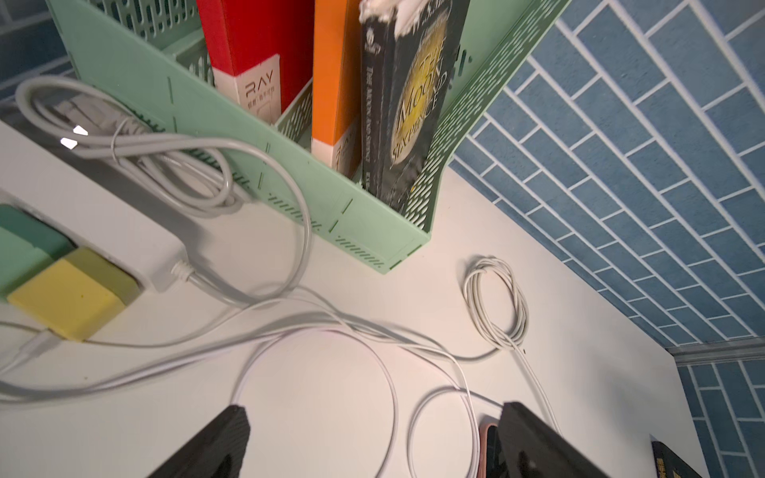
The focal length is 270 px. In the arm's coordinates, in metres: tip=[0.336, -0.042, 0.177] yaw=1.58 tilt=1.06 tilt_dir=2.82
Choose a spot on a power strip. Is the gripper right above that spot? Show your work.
Power strip: pixel (78, 210)
Spot straight below the gripper: (278, 404)
Offset right in the picture ≈ -0.148 m
Offset up in the picture ≈ 0.100 m
Picture right, in the arm's axes = (cos(yaw), sin(yaw)) = (cos(1.58), sin(1.58)) = (-0.009, 1.000)
Picture up, in the arm's axes = (-sin(yaw), cos(yaw)) = (-1.000, -0.009)
Move = offset right × picture right + offset up × picture up = -0.148 × (-0.009, 1.000) + 0.100 × (-1.000, -0.009) = (-0.099, -0.149) m
New position = tip + move = (0.336, -0.042) + (-0.099, -0.149) = (0.237, -0.191) m
Distance to move = √((-0.099)² + (-0.149)²) = 0.179 m
Lined up (within 0.02 m)? 0.179 ≥ 0.02, so no
